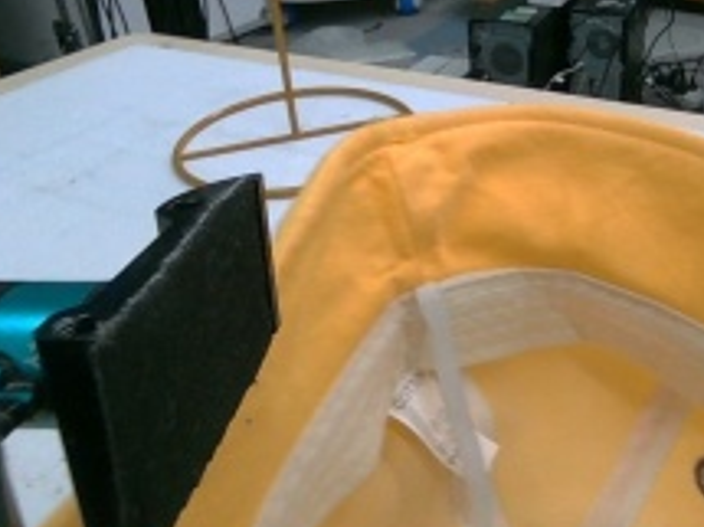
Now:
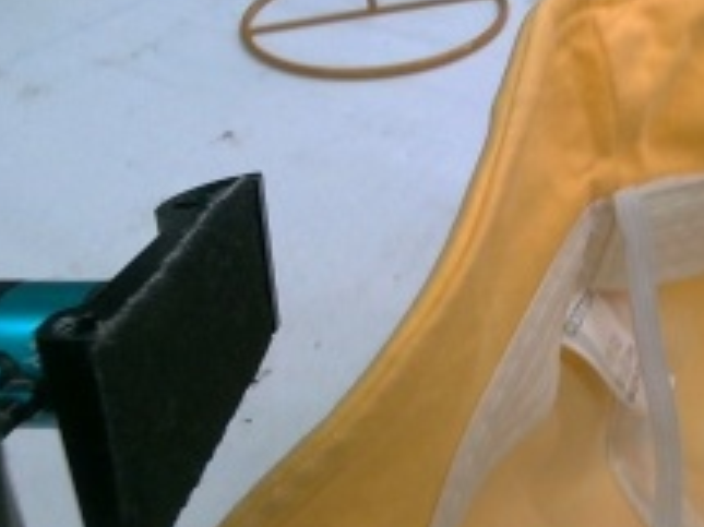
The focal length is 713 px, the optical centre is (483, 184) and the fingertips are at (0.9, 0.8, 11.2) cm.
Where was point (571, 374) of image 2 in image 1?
[403, 445]
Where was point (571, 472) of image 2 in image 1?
out of view
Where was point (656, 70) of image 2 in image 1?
[443, 190]
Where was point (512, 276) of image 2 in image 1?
[315, 354]
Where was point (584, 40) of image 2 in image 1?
[379, 170]
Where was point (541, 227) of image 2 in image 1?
[344, 315]
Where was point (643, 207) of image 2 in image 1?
[442, 298]
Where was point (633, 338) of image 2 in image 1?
[447, 409]
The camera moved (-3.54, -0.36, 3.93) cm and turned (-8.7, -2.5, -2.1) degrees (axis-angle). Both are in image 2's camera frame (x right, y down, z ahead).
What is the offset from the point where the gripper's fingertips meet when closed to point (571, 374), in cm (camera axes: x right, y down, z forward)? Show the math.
Same point in image 1: (403, 445)
Lens distortion: small
Corrected for the turn = (403, 445) rotated by (8.7, 2.5, 2.1) degrees = (430, 325)
Shift in x = 430 - 571 = -141 px
Pixels from centre = 430 - 483 = -53 px
Depth = (focal length * move right - pixels from centre * move ahead) / shift = (713 * (-3.54) - (-53) * 3.93) / (-141) = (-2524.02 - (-208.29)) / (-141) = -2315.73 / (-141) = 16.4 cm
Right of the camera = (x - centre x) * depth / focal length = (571 - 483) * 16.4 / 713 = 2.0 cm
Down from the camera = (y - centre y) * depth / focal length = (374 - 184) * 16.4 / 713 = 4.4 cm
Offset = (right, down, depth) - fingertips = (2.0, 4.4, 16.4) - (0.9, 0.8, 11.2) = (1.1, 3.6, 5.2) cm
Between the fingers? no
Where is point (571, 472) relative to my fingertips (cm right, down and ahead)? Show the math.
Same point in image 1: out of view, so can't triangulate
Depth ≈ 17.9 cm
Right of the camera = (x - centre x) * depth / focal length = (571 - 483) * 17.9 / 713 = 2.2 cm
Down from the camera = (y - centre y) * depth / focal length = (472 - 184) * 17.9 / 713 = 7.2 cm
Offset = (right, down, depth) - fingertips = (2.2, 7.2, 17.9) - (0.9, 0.8, 11.2) = (1.3, 6.4, 6.7) cm
Between the fingers? no
